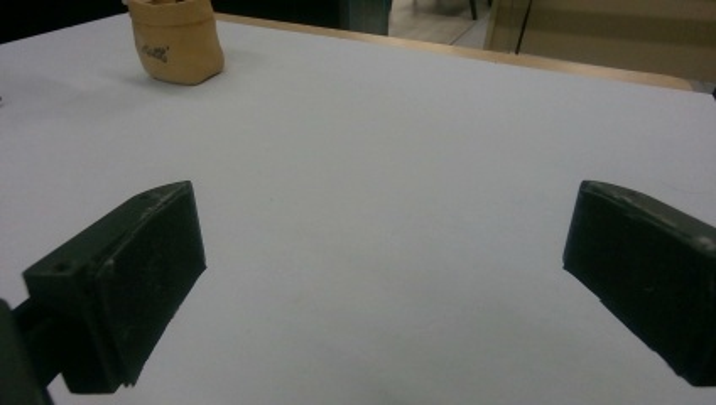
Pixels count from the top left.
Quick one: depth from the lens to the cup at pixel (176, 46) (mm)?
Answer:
~352 mm
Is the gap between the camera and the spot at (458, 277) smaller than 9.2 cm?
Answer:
no
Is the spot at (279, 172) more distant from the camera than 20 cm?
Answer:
yes
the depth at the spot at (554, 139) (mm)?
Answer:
~285 mm
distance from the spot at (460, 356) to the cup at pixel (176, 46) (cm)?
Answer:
~36.5 cm
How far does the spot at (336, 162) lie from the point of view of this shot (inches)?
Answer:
~10.5 in
